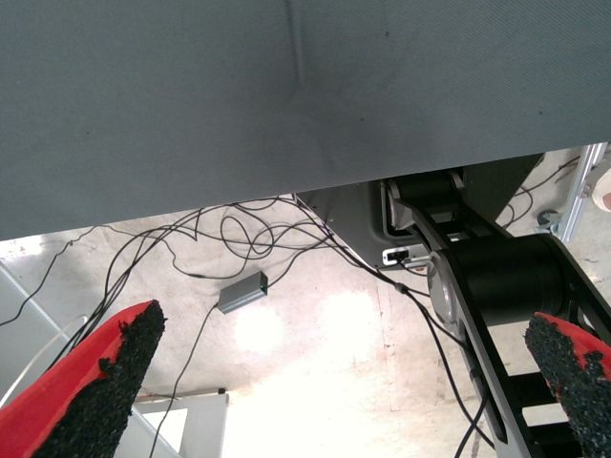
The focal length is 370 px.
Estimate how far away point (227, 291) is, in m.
1.346
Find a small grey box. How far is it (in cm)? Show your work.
Pixel: (241, 293)
Edges: (216, 305), (267, 281)
Size in the image = √((267 - 216)² + (305 - 281)²) = 56 px
Physical size ≈ 20.5 cm
Depth = focal length × physical size / size in the image = 370 × 20.5 / 56 = 135.4 cm
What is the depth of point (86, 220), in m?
0.240
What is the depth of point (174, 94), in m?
0.195
